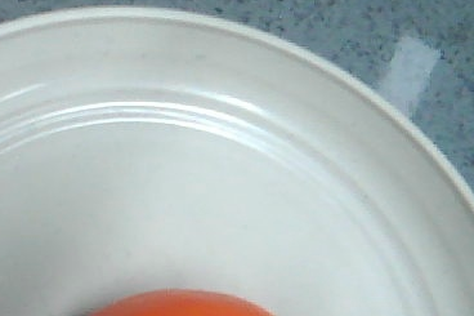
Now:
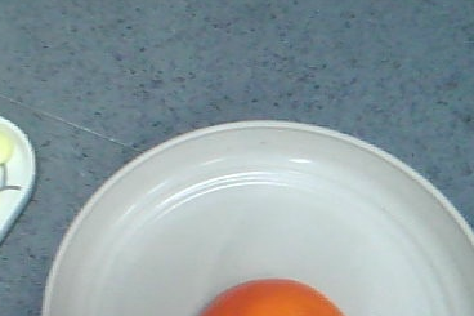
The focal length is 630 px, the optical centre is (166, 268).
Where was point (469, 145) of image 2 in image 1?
out of view
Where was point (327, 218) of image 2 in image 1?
[280, 201]
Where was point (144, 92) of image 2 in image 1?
out of view
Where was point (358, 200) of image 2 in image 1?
[331, 180]
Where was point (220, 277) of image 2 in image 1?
[99, 273]
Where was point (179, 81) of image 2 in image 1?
out of view
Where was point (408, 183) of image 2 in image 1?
[417, 165]
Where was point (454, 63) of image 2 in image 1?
[462, 12]
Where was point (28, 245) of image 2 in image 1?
out of view
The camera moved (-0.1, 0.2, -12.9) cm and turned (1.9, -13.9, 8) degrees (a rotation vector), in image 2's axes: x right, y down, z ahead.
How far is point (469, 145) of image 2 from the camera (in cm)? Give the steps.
Same point in image 1: out of view, so can't triangulate
Estimated depth ≈ 32.1 cm
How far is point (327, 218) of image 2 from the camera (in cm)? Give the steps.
Same point in image 1: (280, 201)
Lens distortion: small
With the camera's turn undone = (280, 201) rotated by (-1.9, 13.9, -8) degrees = (437, 190)
Parallax in x = 437 − 327 = 110 px
Pixels from centre = 437 − 166 = 271 px
Depth = (focal length × move right − pixels from centre × move ahead) / parallax = (630 × (-0.1) − 271 × (-12.9)) / 110 = (-63 − (-3495.9)) / 110 = 3432.9 / 110 = 31.2 cm
